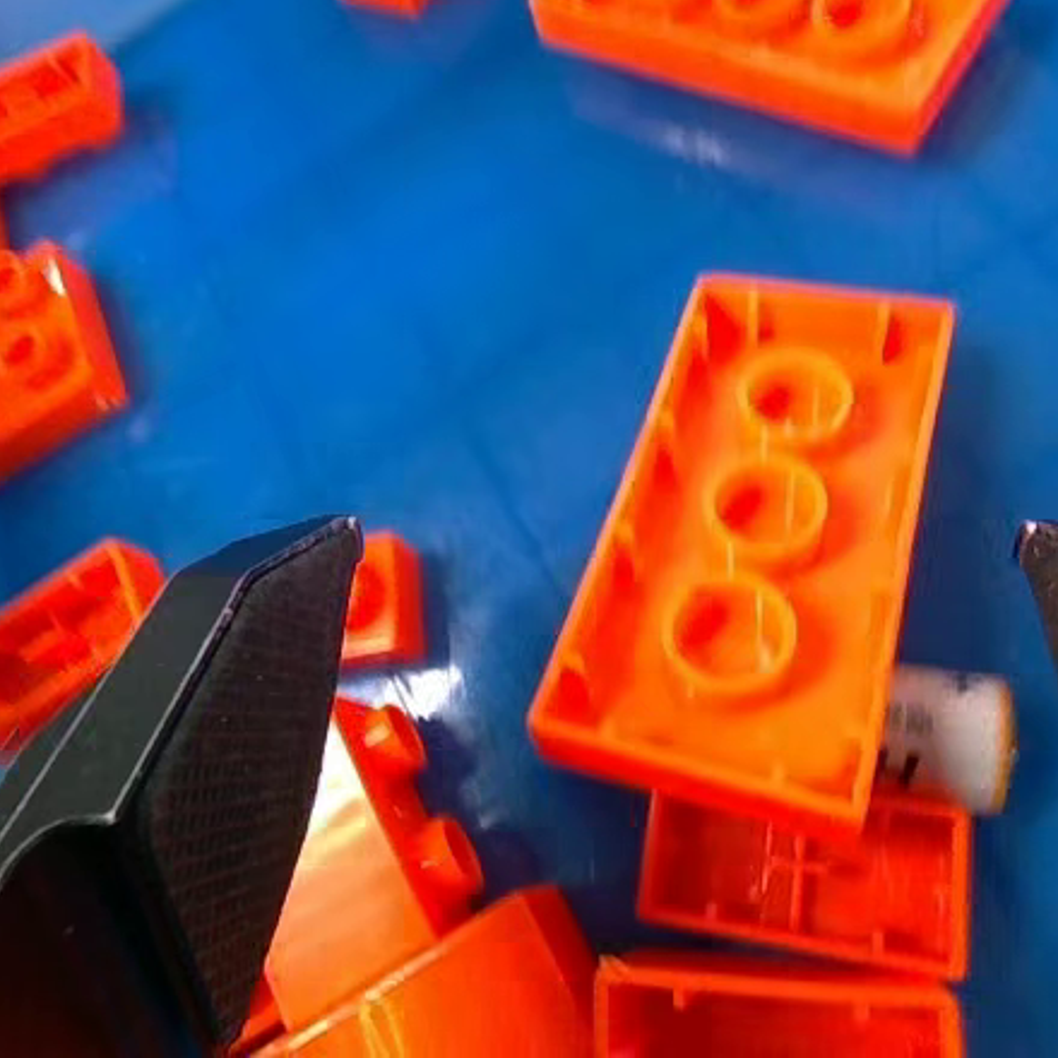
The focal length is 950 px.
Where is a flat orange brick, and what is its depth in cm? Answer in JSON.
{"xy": [749, 539], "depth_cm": 10.8}
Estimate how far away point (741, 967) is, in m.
0.099
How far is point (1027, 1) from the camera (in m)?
0.147
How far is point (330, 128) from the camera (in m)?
0.175
